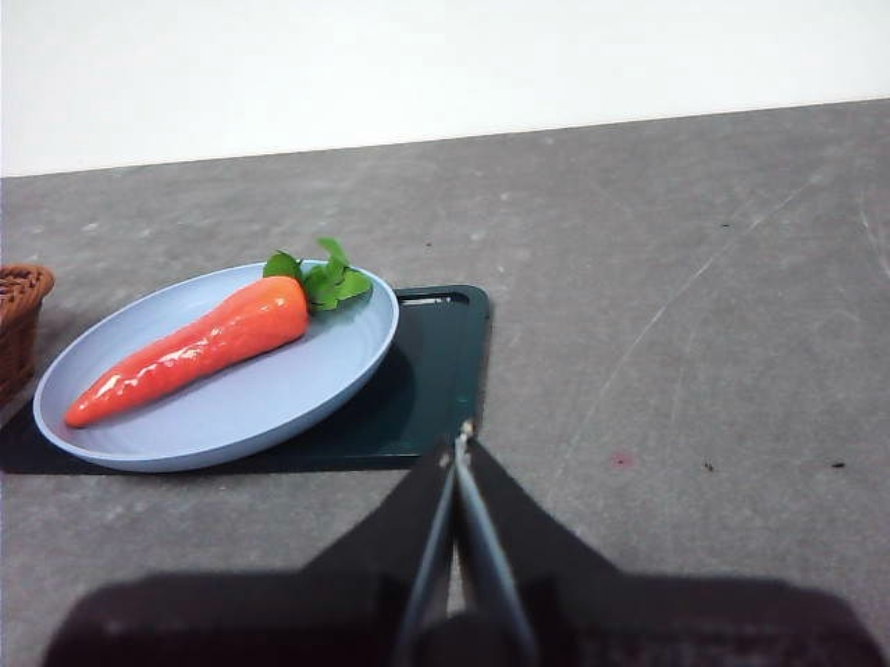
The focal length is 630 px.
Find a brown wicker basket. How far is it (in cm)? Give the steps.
Location: (25, 284)
Opposite edges: (27, 264), (27, 381)
Size in pixels = 381 - 264 = 117 px
True size ≈ 7.4 cm
Depth = focal length * true size / size in pixels = 630 * 7.4 / 117 = 39.8 cm
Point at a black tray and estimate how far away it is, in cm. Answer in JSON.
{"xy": [422, 392], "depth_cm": 34.0}
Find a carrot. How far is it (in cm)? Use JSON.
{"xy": [264, 316], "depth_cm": 36.3}
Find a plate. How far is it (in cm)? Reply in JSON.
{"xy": [230, 416], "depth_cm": 33.6}
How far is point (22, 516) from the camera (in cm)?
30.6
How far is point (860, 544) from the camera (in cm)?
23.7
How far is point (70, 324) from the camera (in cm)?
46.4
